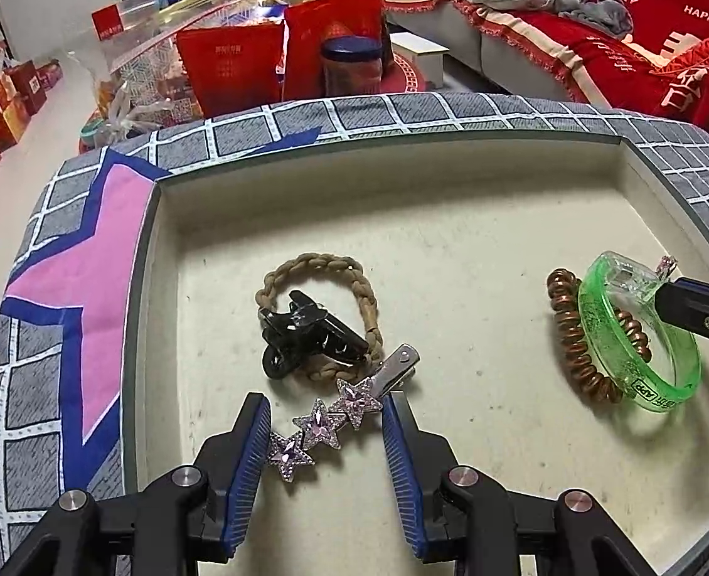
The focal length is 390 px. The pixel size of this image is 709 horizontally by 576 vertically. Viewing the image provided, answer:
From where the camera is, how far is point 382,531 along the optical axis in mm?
106

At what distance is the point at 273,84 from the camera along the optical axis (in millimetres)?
495

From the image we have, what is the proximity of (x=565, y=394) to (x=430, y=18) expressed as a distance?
5.860 feet

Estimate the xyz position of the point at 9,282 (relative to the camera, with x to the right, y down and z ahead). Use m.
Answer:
(-0.206, -0.006, 0.164)

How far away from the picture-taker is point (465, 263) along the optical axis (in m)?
0.17

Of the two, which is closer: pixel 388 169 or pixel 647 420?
pixel 647 420

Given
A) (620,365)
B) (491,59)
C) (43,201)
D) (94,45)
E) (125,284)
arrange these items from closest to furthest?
(620,365), (125,284), (43,201), (94,45), (491,59)

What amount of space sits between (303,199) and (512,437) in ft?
0.45

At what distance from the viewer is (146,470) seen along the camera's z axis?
0.308 feet

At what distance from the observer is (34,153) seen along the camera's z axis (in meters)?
1.34

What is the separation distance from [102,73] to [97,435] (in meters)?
0.68

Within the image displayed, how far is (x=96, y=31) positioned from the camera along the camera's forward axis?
44.5 cm

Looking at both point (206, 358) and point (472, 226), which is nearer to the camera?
point (206, 358)

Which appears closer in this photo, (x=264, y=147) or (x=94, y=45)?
(x=264, y=147)

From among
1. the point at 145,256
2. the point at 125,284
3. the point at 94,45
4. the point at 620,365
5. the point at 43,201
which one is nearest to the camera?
the point at 620,365

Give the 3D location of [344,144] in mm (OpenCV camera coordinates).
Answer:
(-4, -68, 174)

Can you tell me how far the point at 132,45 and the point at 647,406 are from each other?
80.4 cm

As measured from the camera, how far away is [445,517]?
68 millimetres

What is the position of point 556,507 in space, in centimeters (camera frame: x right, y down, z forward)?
(4.4, 4.6, 6.5)

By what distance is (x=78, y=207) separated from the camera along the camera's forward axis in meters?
0.20

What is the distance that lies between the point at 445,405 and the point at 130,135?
0.62 metres

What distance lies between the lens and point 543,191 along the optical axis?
0.21 meters

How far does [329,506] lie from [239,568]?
3.7cm
